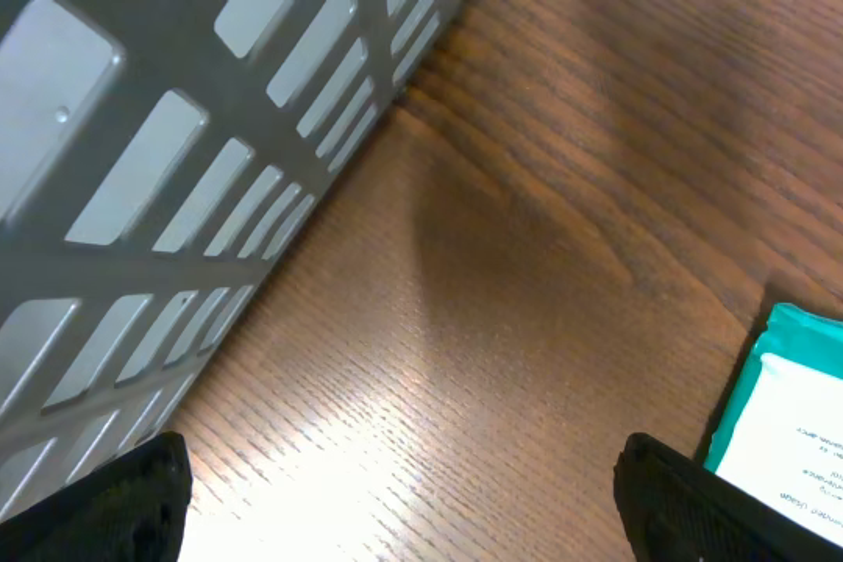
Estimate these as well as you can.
The gripper is lined up with the grey basket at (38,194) once it moves 56mm to the left and 50mm up.
Depth-wise, along the approach, the grey basket lies in front of the fingers by 6mm.
